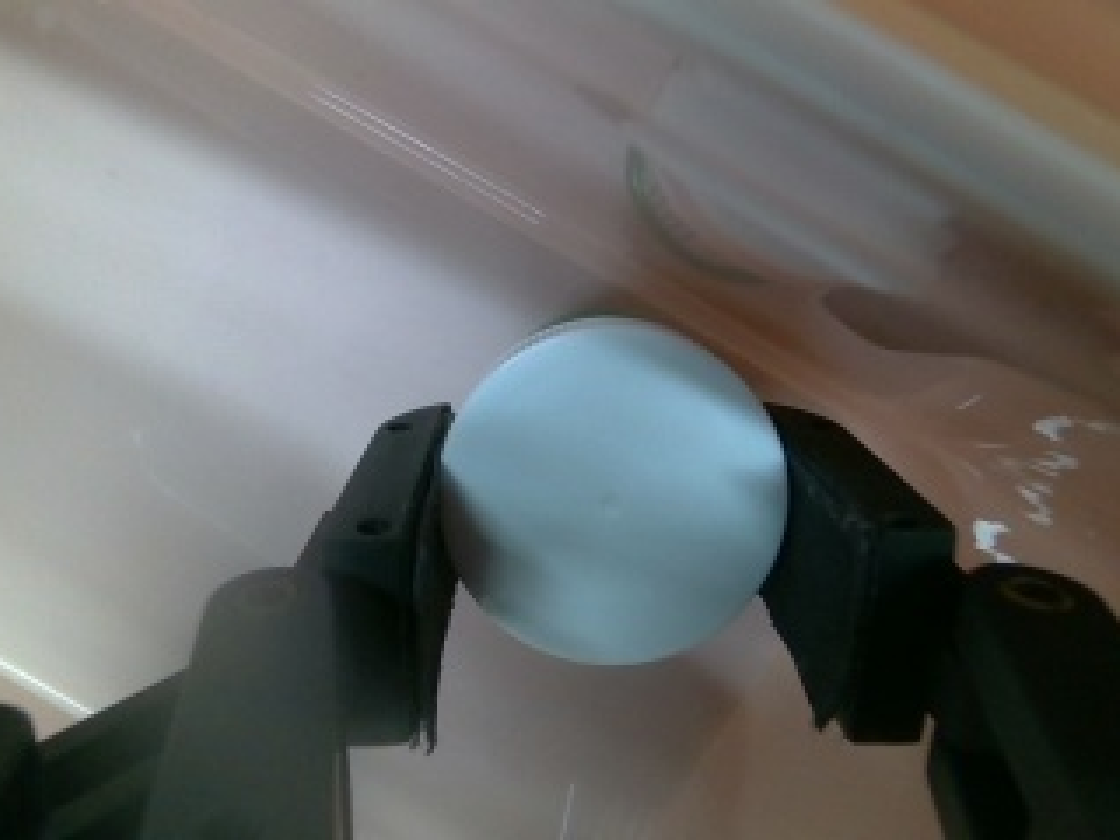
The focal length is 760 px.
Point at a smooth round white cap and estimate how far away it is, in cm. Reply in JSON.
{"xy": [614, 470], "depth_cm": 7.7}
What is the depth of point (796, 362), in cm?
14.5
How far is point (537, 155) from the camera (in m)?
0.142
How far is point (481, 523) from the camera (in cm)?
8.0
